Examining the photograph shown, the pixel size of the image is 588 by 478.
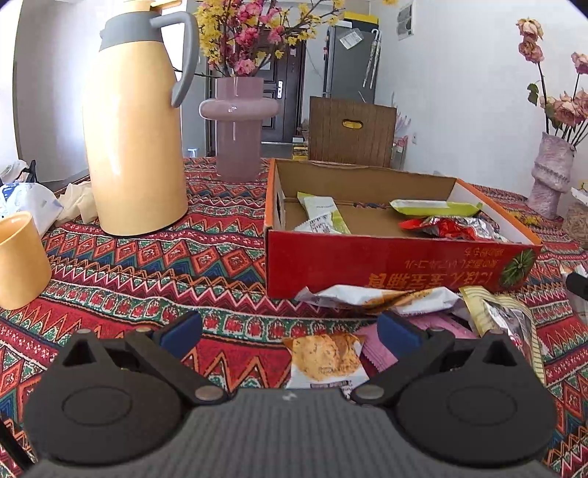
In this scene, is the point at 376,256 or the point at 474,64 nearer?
the point at 376,256

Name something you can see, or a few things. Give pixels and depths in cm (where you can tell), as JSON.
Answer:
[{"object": "pink vase", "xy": [239, 129], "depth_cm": 45.7}, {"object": "yellow cup", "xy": [20, 261]}, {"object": "red cardboard box", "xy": [386, 265], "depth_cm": 22.1}, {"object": "cracker packet", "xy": [325, 362]}, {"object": "green-and-white packet", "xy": [322, 210]}, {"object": "yellow thermos jug", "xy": [136, 129], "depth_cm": 25.8}]

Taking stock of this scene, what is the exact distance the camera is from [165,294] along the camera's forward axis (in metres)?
0.227

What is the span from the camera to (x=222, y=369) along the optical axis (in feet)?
0.571

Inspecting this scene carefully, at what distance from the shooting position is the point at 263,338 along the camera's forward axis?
0.202 m

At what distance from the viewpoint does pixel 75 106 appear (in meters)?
2.112

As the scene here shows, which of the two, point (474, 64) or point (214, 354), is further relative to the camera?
point (474, 64)

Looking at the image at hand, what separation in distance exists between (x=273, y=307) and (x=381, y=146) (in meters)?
1.116

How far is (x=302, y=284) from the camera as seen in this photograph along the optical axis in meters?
0.230

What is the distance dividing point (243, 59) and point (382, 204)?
0.340 m

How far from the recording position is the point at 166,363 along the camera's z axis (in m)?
0.068

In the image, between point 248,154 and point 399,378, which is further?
point 248,154

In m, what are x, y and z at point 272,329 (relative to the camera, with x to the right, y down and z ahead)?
(-0.014, 0.067, 0.211)

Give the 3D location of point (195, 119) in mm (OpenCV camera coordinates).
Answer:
(-1079, -1423, 2756)

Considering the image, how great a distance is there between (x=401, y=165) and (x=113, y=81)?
215.0 cm

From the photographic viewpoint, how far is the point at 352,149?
115.5 centimetres

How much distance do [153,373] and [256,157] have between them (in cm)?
48.3

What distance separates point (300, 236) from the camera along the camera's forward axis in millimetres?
204
